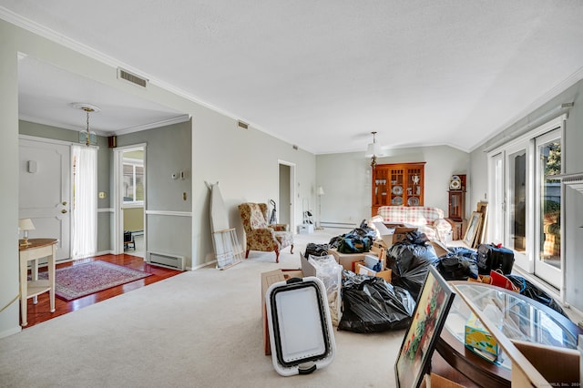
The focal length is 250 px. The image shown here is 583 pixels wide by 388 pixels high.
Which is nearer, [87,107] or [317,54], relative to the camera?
[317,54]

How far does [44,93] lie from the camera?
2996 mm

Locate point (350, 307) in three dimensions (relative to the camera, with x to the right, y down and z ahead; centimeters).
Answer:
(51, 97, 217)

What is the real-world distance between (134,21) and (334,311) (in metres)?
3.01

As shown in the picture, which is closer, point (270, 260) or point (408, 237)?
point (408, 237)

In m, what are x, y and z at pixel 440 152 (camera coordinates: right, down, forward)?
(4.19, -1.17, 7.12)

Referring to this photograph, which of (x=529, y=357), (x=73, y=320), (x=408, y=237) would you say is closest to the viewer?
(x=529, y=357)

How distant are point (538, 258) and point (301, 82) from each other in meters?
4.04

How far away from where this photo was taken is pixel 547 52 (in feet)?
7.68

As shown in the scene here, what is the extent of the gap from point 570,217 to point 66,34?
5.24m

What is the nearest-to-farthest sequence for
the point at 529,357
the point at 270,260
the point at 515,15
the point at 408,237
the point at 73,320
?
the point at 529,357 < the point at 515,15 < the point at 73,320 < the point at 408,237 < the point at 270,260

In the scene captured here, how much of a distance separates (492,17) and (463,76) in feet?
3.62

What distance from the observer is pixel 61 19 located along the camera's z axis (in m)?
2.12

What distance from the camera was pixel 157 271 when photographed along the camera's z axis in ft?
12.5

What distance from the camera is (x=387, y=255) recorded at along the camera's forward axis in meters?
2.86

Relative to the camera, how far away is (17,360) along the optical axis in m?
1.78

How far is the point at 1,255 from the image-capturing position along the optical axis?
6.69 feet

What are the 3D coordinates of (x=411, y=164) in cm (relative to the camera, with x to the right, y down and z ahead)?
(347, -86, 732)

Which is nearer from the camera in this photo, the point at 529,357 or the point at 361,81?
the point at 529,357

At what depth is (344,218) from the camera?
8.24m

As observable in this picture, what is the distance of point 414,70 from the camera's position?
287 cm

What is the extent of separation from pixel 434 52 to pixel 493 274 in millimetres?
2088

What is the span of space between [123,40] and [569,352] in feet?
11.5
